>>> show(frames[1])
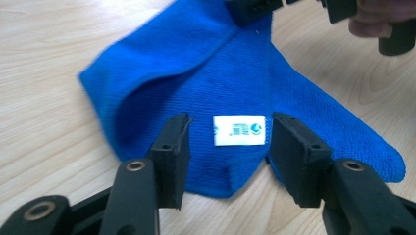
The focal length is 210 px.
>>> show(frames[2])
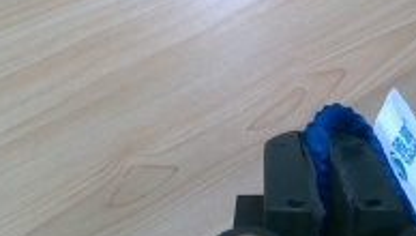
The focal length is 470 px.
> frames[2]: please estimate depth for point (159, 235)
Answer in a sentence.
I'd estimate 18.6 cm.
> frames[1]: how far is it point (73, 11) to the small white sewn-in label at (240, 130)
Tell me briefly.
21.4 cm or so.
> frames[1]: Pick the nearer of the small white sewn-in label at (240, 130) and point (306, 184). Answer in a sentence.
That would be point (306, 184).
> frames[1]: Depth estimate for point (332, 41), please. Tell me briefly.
About 25.5 cm.
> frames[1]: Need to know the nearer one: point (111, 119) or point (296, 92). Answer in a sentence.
That would be point (111, 119).
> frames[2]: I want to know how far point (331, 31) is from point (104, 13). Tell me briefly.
About 12.3 cm.
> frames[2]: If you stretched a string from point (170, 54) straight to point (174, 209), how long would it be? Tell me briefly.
Approximately 8.6 cm.
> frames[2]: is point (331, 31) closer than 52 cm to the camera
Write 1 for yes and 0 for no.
1
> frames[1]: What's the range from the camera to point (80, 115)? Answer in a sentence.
That's 15.1 cm.
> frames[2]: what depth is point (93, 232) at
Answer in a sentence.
It's about 18.8 cm away.
